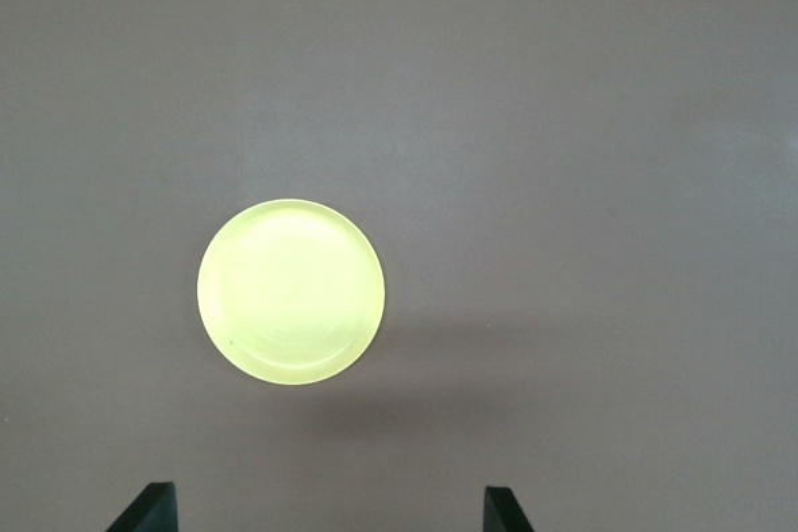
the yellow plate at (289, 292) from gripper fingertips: 0.386 meters
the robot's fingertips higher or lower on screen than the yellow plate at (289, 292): lower
